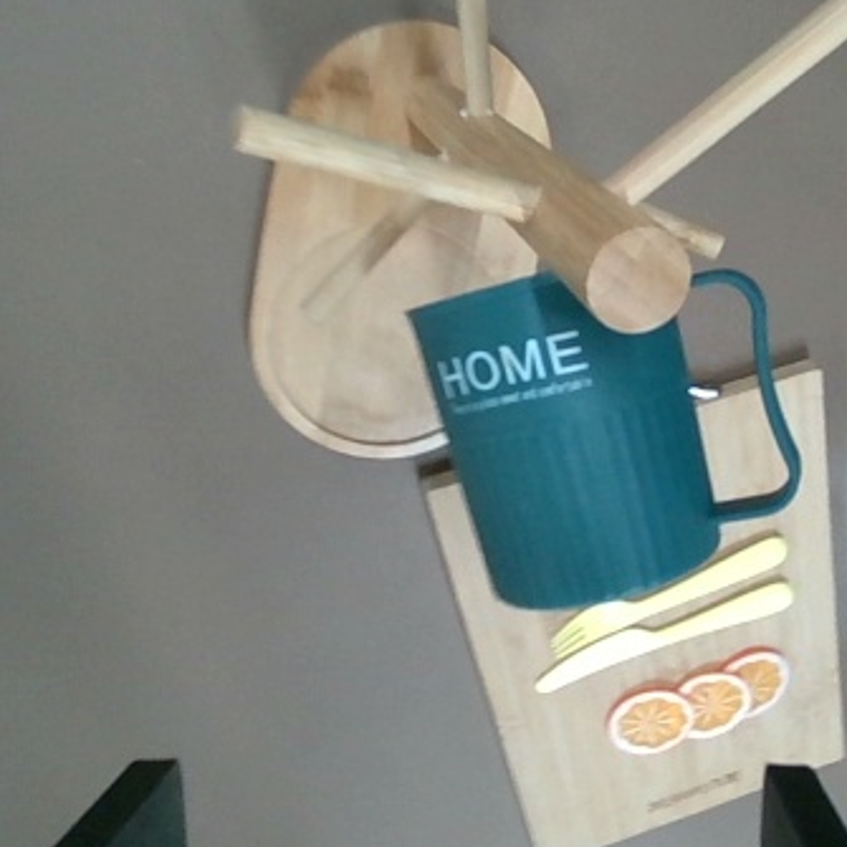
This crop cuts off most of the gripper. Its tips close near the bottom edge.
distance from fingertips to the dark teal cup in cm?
Something like 12.9 cm.
